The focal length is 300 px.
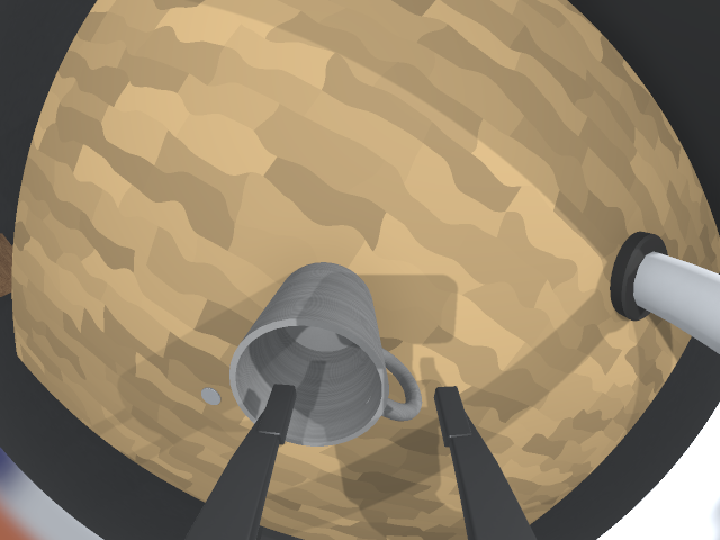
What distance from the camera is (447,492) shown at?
0.279m

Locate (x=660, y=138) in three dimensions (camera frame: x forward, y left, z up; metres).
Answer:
(0.182, -0.321, 0.140)

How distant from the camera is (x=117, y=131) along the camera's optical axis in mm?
173

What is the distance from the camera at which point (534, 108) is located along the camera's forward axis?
0.592ft

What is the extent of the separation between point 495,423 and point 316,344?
7.73 inches

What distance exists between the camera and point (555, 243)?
0.681ft

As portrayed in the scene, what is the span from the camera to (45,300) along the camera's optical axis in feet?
0.679

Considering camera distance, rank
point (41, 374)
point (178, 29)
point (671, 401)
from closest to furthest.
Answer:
point (178, 29), point (41, 374), point (671, 401)

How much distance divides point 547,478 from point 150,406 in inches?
19.96

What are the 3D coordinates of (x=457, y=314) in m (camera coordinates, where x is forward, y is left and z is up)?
(0.219, -0.074, -0.034)

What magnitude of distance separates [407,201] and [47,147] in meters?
0.360

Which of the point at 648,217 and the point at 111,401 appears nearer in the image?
the point at 648,217

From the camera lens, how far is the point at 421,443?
25.3 centimetres

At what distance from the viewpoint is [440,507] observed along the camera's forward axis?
0.947 feet

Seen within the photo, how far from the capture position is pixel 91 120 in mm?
167

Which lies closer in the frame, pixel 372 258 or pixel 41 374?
pixel 372 258

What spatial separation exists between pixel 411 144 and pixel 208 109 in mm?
147
